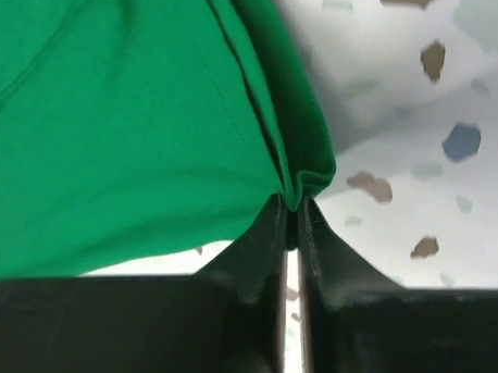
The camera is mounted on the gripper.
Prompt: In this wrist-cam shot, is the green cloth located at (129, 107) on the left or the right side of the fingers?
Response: left

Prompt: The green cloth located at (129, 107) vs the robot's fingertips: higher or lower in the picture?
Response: higher

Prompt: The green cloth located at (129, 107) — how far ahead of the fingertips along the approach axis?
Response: approx. 6.0 cm

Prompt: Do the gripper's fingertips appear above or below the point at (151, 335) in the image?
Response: above

